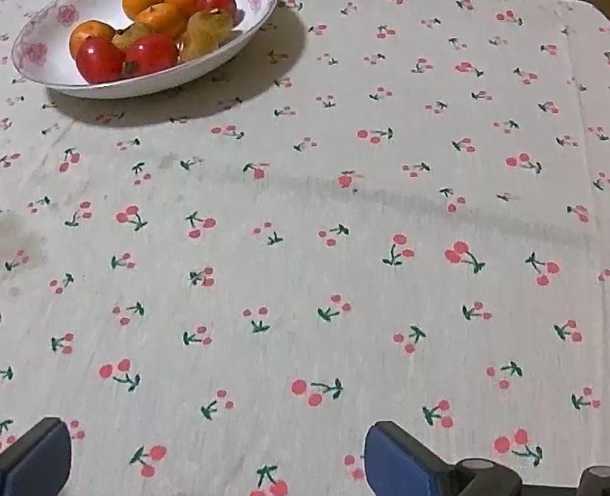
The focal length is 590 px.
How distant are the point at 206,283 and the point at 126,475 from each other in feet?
0.301

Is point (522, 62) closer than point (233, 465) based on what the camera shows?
No

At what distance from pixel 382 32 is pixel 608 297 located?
236 millimetres

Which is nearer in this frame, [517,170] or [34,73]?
[517,170]

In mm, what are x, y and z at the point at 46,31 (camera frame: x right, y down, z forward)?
(-185, -164, 384)

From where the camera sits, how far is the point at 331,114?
0.328 metres

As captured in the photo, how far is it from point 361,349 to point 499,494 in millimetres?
146

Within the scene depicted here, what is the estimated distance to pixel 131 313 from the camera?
9.78 inches

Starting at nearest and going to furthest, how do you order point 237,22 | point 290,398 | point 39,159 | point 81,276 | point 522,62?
1. point 290,398
2. point 81,276
3. point 39,159
4. point 522,62
5. point 237,22

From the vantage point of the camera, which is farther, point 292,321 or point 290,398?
point 292,321

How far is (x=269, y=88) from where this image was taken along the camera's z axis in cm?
34.9

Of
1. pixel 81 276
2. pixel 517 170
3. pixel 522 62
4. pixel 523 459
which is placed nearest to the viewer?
pixel 523 459

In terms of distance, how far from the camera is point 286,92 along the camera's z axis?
0.344 metres

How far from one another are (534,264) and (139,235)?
0.186m

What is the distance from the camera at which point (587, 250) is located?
0.253 metres

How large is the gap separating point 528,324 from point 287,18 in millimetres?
281

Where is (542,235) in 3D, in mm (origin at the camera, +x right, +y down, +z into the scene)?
(112, -7, 260)

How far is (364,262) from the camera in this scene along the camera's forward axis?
25.8cm

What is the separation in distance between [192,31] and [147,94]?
0.048 metres

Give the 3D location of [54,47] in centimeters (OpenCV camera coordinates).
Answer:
(-17.7, -14.9, 38.3)

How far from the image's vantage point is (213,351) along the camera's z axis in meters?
0.233

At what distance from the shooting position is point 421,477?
0.107 metres

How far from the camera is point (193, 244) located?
0.889ft
